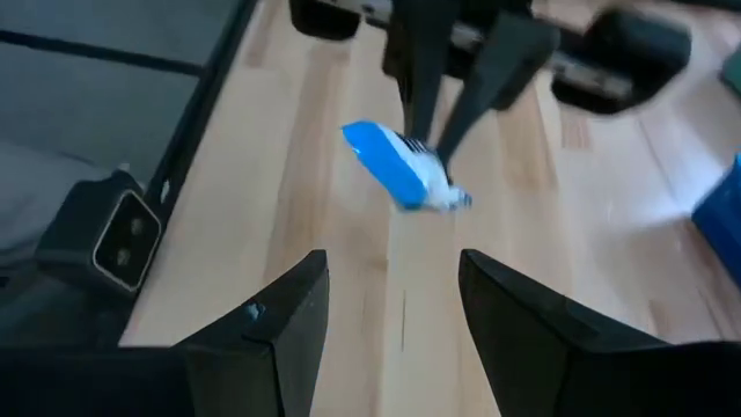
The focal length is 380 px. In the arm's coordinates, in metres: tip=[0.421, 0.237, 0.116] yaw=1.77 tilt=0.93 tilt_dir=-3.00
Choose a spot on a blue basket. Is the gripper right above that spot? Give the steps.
Blue basket: at (716, 216)
Spot straight below the gripper: (371, 355)
Error right in the picture ≈ 0.250 m
Error up in the picture ≈ 0.097 m
Picture right, in the arm's axes = (cos(yaw), sin(yaw)) = (cos(1.77), sin(1.77)) = (-0.198, 0.980)
Picture up, in the arm's axes = (-sin(yaw), cos(yaw)) = (-0.980, -0.198)
Move = error right × picture right + error up × picture up = 0.250 × (-0.198, 0.980) + 0.097 × (-0.980, -0.198) = (-0.145, 0.226) m
Target = tip + move = (0.421, 0.237) + (-0.145, 0.226) = (0.276, 0.463) m
Distance to move = √((-0.145)² + 0.226²) = 0.269 m
Lined up (within 0.02 m)? 0.269 ≥ 0.02, so no
